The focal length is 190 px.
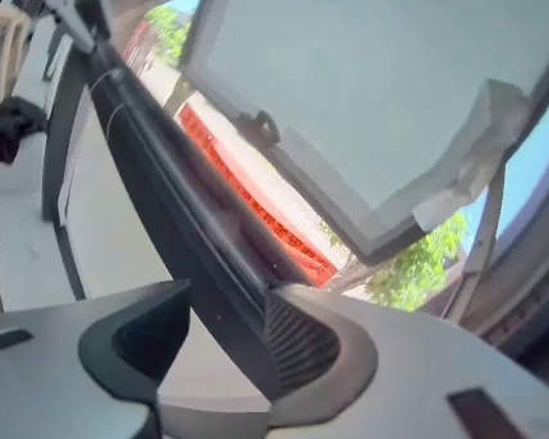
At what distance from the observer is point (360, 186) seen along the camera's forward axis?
1.275 feet

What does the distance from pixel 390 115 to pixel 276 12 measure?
1.113 feet

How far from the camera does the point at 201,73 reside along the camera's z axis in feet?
1.559

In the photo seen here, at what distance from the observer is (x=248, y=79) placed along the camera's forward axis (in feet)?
1.347

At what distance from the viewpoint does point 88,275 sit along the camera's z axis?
1.866 feet

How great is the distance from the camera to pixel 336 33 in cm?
27.4

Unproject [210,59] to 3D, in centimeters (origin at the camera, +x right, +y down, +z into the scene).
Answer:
(-17.2, -48.1, 43.5)

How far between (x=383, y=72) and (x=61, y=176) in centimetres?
105.2

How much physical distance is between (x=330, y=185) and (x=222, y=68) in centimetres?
43.6

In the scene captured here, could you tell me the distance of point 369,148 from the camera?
34.8 cm

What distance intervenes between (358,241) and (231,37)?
599 millimetres

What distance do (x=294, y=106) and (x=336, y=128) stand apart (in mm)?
106

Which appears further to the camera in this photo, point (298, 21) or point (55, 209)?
point (55, 209)

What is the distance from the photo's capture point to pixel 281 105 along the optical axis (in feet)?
1.311

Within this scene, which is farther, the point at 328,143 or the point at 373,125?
the point at 328,143

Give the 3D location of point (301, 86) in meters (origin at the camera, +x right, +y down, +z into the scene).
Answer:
(0.071, -0.278, 0.357)

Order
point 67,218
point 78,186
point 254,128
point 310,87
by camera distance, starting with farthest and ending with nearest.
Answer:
point 67,218 → point 78,186 → point 254,128 → point 310,87

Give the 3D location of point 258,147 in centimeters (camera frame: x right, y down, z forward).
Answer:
(-3.4, -17.3, 44.4)

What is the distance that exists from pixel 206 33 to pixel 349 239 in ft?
2.286

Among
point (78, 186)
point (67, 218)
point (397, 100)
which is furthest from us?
point (67, 218)

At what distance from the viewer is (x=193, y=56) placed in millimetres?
458

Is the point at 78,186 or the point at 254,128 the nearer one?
the point at 254,128

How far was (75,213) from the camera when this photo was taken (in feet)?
1.793
